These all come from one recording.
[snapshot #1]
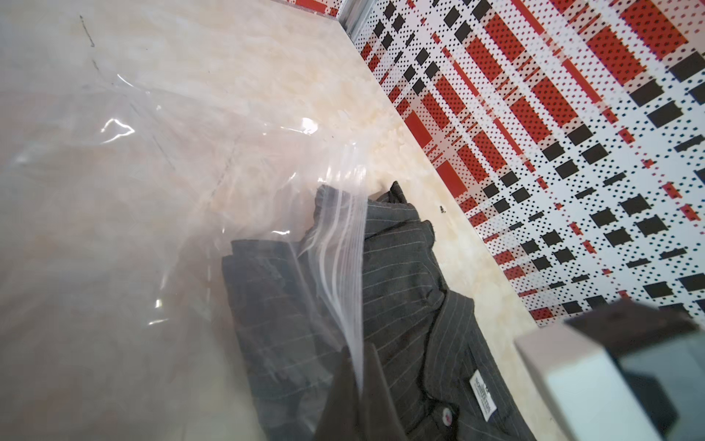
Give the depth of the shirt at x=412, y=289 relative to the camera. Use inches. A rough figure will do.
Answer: 9
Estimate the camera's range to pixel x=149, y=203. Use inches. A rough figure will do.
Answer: 7
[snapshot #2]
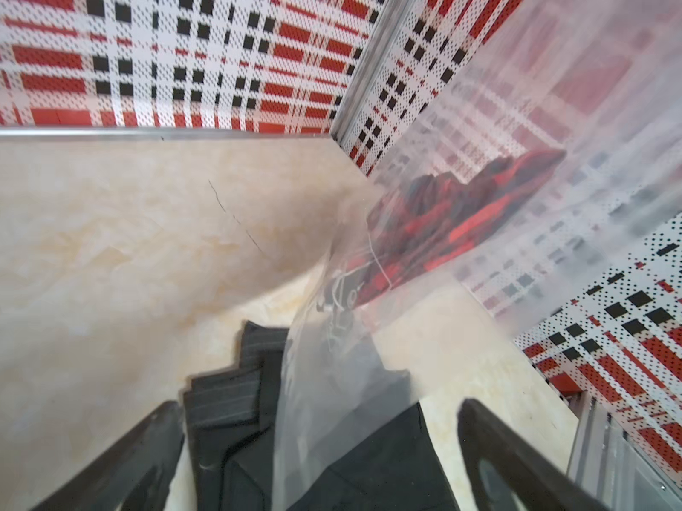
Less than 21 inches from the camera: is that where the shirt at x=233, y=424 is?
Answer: Yes.
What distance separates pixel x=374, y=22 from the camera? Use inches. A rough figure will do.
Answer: 24
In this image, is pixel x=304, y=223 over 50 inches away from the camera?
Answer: No.
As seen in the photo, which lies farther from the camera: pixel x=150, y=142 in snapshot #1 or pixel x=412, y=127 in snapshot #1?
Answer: pixel x=412, y=127 in snapshot #1
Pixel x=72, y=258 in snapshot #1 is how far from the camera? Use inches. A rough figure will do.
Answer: 5
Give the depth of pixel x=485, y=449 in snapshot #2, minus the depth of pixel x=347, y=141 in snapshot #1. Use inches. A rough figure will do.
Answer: -9
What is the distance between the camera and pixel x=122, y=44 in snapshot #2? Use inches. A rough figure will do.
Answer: 15
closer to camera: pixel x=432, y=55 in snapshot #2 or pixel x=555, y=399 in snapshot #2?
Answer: pixel x=555, y=399 in snapshot #2
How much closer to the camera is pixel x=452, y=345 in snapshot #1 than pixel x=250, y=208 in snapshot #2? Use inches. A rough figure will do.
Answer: 9
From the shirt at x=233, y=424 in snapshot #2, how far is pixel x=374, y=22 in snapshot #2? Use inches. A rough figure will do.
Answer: 28
